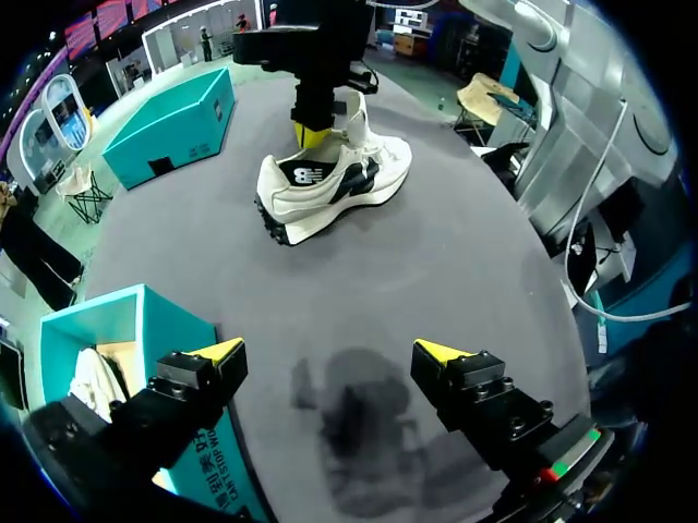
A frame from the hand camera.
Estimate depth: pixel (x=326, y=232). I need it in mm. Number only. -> 337
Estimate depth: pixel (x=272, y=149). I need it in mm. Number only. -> 436
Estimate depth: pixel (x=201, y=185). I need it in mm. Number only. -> 386
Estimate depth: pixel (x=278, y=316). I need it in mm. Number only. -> 275
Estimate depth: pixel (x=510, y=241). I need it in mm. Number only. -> 345
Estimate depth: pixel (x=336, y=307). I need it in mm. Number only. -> 284
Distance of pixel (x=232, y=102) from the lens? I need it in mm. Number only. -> 560
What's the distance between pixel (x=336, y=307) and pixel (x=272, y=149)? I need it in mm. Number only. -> 361
